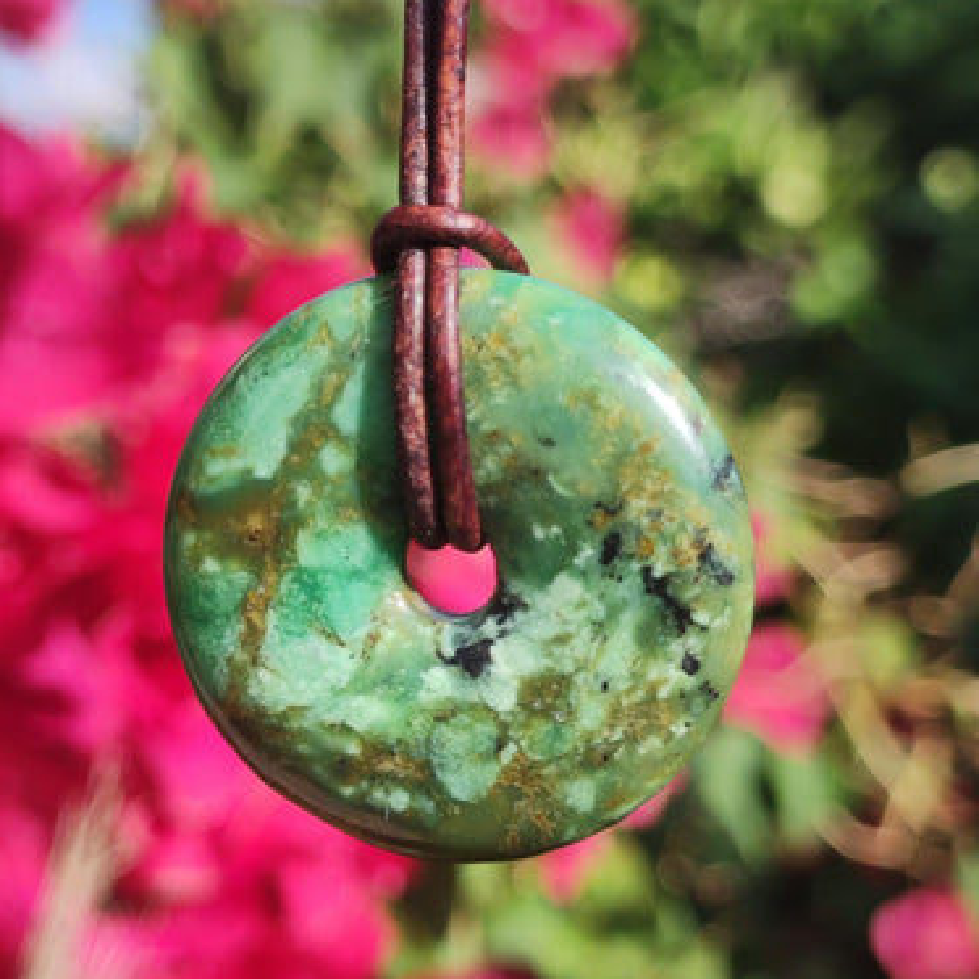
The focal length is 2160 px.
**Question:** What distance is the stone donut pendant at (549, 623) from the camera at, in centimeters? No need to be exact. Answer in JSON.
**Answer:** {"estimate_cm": 14}

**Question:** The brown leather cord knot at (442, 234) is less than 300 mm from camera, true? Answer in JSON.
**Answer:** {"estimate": true}

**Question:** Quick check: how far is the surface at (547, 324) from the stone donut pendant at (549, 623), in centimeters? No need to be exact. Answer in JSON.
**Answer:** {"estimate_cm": 2}

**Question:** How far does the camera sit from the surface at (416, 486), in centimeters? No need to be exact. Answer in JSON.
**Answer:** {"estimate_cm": 14}

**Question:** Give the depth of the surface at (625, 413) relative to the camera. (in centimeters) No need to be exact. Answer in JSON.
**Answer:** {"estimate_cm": 14}

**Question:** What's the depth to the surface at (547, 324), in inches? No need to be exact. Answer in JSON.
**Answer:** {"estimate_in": 6}

